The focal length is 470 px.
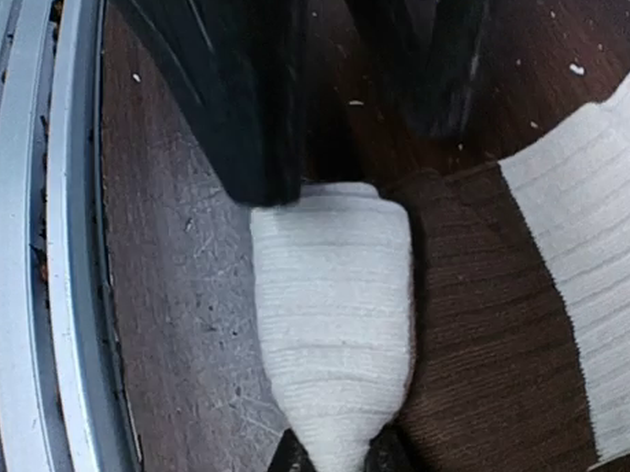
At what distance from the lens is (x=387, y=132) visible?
0.13 m

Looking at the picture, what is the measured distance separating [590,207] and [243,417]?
0.11 m

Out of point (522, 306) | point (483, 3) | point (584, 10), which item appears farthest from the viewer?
point (584, 10)

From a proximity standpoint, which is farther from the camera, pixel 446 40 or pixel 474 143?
pixel 474 143

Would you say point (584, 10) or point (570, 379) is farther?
point (584, 10)

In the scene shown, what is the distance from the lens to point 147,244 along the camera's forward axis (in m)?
0.13

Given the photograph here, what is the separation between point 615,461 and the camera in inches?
3.56

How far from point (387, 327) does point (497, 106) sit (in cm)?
7.5

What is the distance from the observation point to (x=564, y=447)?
94 mm

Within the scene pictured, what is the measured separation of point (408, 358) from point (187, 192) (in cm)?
7.9

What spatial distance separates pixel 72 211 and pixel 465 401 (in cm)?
12.9

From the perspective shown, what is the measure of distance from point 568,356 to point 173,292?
10.4 centimetres

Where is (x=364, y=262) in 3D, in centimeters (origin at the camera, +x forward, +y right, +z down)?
(9.4, 1.0, 0.5)

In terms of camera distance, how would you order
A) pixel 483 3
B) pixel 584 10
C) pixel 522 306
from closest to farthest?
pixel 483 3
pixel 522 306
pixel 584 10

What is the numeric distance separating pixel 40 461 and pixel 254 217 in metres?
0.10

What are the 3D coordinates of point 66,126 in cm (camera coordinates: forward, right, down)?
(15.0, -9.0, -3.8)

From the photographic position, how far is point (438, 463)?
9.6 centimetres

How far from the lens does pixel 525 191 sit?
0.380 ft

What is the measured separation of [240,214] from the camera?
0.13 metres

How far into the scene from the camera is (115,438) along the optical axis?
11.6 cm

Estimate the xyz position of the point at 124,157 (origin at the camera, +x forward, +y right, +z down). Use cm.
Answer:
(14.1, -6.2, -2.5)

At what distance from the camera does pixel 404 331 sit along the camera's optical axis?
0.09 m

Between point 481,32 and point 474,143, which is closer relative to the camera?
point 481,32
